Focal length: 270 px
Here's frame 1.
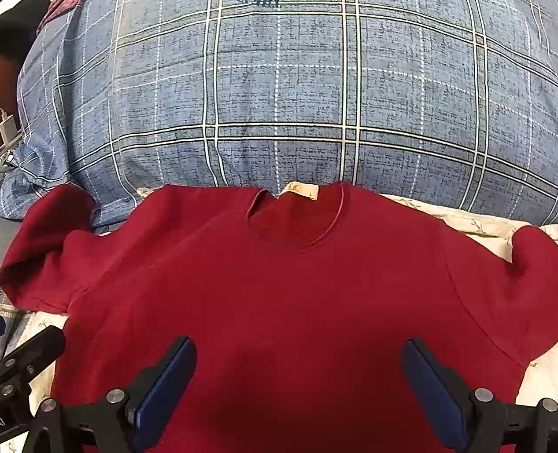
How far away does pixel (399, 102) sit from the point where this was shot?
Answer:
24.7 cm
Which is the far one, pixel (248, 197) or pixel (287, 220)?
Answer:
pixel (248, 197)
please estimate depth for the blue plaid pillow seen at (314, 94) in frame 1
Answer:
26.1 cm
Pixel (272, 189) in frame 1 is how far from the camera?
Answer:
31.7 cm
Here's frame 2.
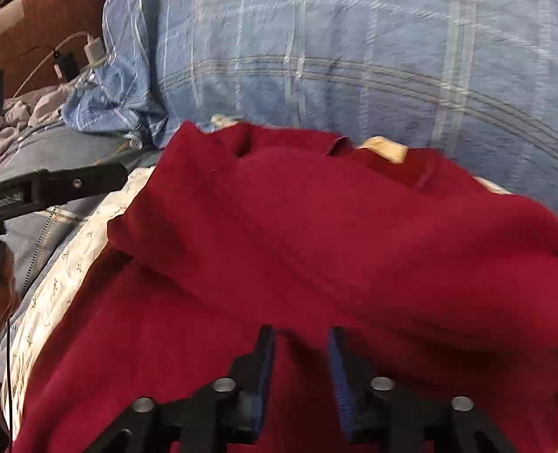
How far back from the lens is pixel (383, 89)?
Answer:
20.8 cm
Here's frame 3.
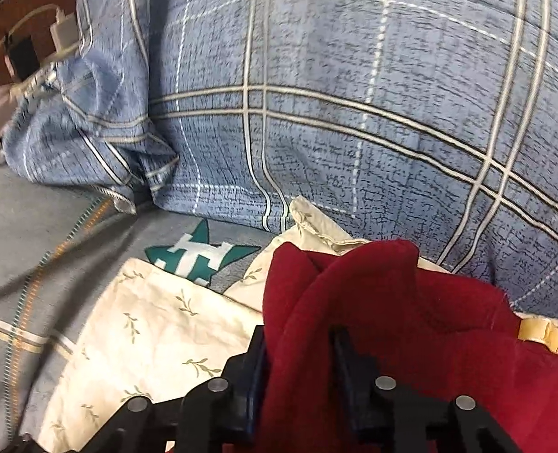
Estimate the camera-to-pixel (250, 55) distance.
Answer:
14.5 cm
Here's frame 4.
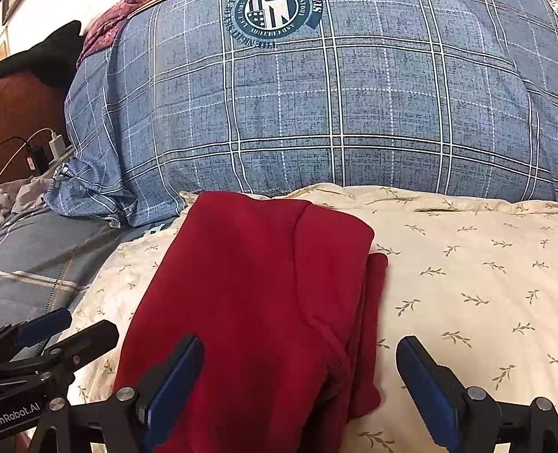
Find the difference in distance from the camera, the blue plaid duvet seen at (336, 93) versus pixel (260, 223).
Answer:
10.5 cm
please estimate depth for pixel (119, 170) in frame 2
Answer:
15.2 cm
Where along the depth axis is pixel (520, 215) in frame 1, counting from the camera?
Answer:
25.4 cm
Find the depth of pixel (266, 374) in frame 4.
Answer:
13.0 cm
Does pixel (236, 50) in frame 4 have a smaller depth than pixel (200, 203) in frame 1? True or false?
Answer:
false
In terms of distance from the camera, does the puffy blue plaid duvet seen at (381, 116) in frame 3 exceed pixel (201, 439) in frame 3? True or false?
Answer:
true
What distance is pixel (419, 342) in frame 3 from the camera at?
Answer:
11.7 cm
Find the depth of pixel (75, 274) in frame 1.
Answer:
22.4 cm
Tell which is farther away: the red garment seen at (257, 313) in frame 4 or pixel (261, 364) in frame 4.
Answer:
the red garment seen at (257, 313) in frame 4
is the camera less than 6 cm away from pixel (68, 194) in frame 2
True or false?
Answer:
false
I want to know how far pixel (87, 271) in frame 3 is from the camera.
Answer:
20.1 cm
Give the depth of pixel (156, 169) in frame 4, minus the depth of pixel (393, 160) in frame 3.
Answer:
30.9 cm
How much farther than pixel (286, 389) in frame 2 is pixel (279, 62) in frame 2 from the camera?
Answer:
12.7 cm
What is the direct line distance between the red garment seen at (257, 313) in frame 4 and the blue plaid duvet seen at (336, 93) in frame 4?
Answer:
31.5 cm
